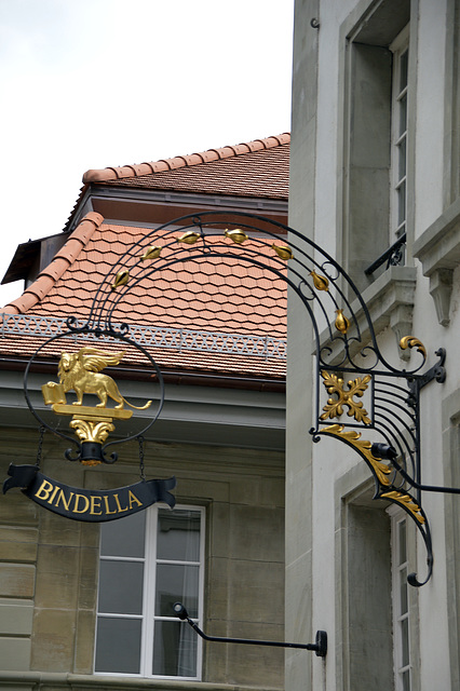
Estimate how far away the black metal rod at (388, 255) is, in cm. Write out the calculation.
Opposite edges: (365, 276), (406, 236)
Real size ≈ 37.6 cm
Size in the image = √((406 − 365)² + (276 − 236)²) = 57 px
Focal length ≈ 2820 px
Depth = focal length × real size ÷ size in the image = 2820 × 37.6 ÷ 57 = 1860.2 cm
